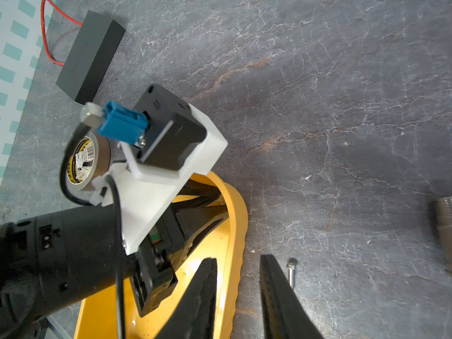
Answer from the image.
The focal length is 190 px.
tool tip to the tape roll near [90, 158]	35.8cm
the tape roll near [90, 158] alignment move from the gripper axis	left by 26.2cm / down by 5.2cm
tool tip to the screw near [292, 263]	11.6cm
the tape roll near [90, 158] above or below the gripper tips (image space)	above
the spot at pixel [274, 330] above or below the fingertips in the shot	below
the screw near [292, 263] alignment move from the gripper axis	right by 5.3cm / down by 7.9cm
